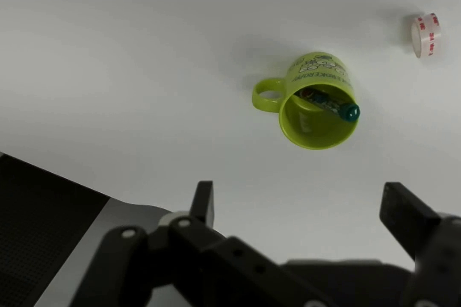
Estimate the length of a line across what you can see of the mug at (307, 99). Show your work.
True size ≈ 11.1 cm
Edge pixels: (289, 68), (335, 145)
Size in pixels = sqrt((335 - 289)^2 + (145 - 68)^2) = 90 px
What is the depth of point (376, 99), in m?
0.42
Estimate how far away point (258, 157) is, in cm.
51.0
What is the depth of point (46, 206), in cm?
88.1
